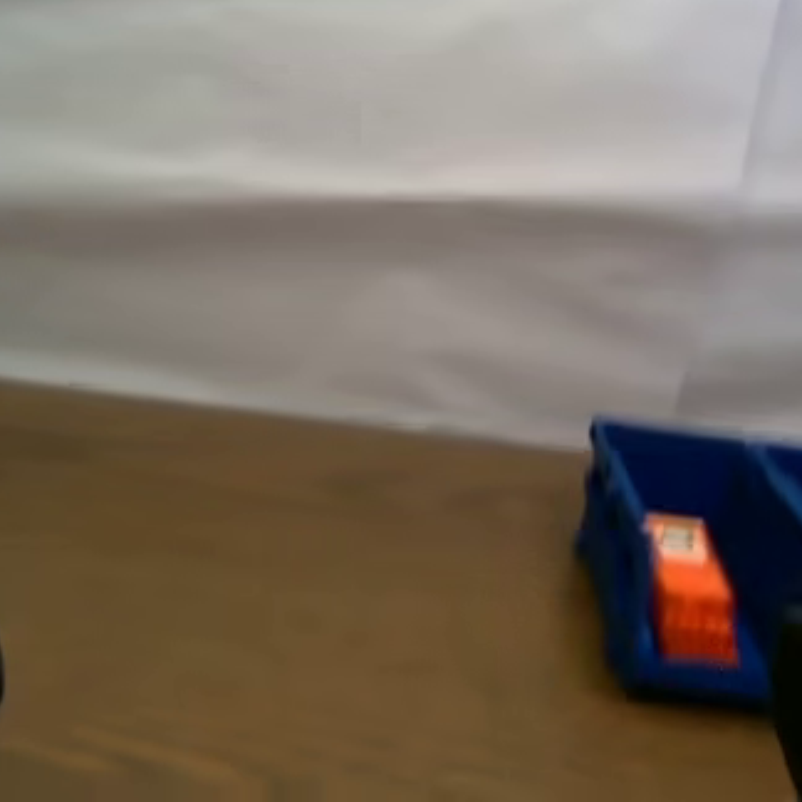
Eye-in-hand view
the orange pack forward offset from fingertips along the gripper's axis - 251 millimetres.
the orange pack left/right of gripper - Right.
